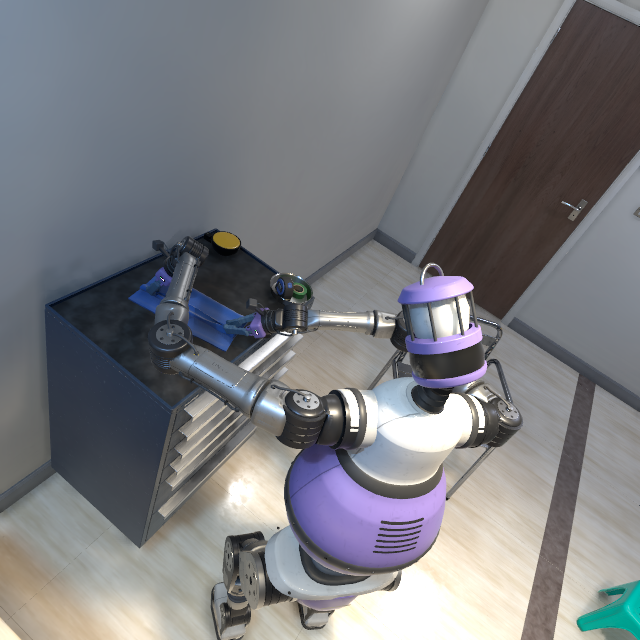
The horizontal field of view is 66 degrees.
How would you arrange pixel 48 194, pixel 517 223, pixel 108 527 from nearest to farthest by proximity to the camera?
pixel 48 194 → pixel 108 527 → pixel 517 223

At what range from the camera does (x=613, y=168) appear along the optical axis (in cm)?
303.7

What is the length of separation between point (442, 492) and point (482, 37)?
3.007 meters

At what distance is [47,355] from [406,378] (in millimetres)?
1032

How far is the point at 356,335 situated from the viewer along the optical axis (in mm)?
3150

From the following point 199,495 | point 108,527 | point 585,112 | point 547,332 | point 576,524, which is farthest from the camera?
point 547,332

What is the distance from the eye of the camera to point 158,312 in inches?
43.82

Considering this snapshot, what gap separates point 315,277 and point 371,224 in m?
0.794

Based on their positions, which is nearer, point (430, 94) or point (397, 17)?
point (397, 17)

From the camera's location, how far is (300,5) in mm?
1500

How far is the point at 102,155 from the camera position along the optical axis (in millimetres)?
1205

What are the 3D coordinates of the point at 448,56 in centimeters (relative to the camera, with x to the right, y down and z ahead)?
(78.1, -160.2, 296.8)

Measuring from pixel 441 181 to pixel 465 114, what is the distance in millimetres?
482

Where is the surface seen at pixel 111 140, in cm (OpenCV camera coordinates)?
(-51.3, -44.2, 120.1)

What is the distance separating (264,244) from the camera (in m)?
2.345

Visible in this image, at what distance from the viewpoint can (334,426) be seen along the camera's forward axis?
986 mm

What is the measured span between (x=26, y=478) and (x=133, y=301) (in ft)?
3.009

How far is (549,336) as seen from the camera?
12.199ft

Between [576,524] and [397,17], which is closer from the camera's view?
[397,17]

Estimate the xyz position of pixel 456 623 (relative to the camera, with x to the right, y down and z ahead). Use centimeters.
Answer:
(57.1, 127.0, 204.2)

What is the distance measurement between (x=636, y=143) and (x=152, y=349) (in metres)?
3.143

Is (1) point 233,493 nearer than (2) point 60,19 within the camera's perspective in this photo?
No

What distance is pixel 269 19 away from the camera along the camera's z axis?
4.658 feet
